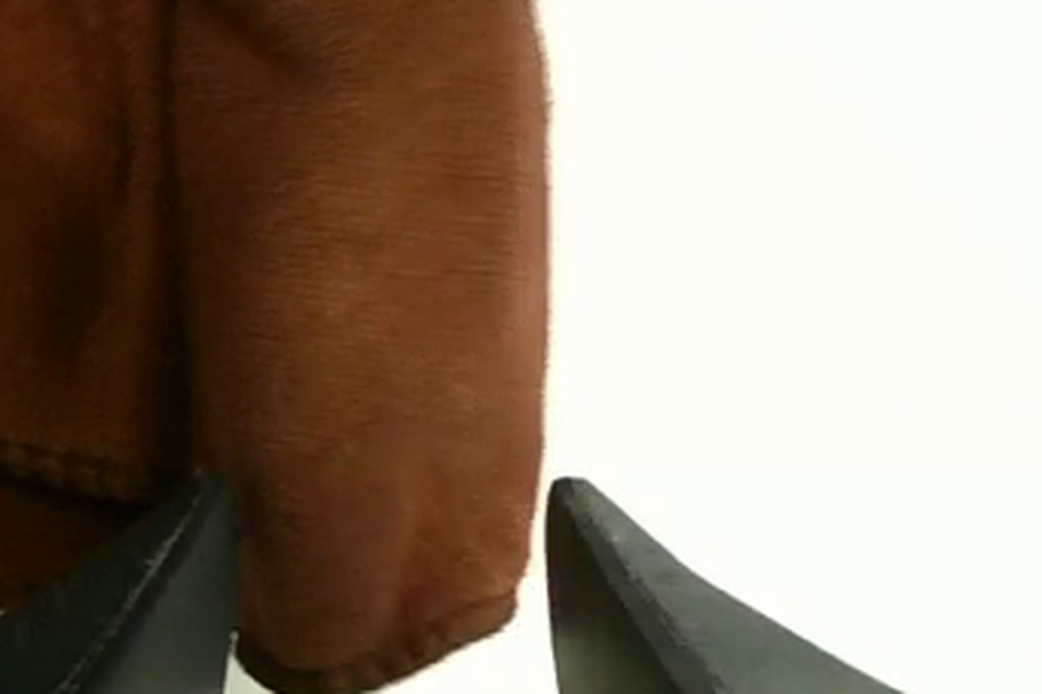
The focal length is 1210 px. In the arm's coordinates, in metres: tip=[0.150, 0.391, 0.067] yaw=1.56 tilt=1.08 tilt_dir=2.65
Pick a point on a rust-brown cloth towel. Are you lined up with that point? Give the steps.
Rust-brown cloth towel: pixel (19, 38)
Where the gripper would land, going straight down: (368, 506)
Error right in the image ≈ -0.034 m
Error up in the image ≈ 0.060 m
Image right, in the arm's axes = (cos(yaw), sin(yaw)) = (cos(1.56), sin(1.56)) = (0.011, 1.000)
Image up, in the arm's axes = (-sin(yaw), cos(yaw)) = (-1.000, 0.011)
Move = error right × image right + error up × image up = -0.034 × (0.011, 1.000) + 0.060 × (-1.000, 0.011) = (-0.060, -0.033) m
Target = tip + move = (0.150, 0.391) + (-0.060, -0.033) = (0.090, 0.358) m
Distance to move = √((-0.060)² + (-0.033)²) = 0.068 m
Lined up (within 0.02 m)? 0.068 ≥ 0.02, so no
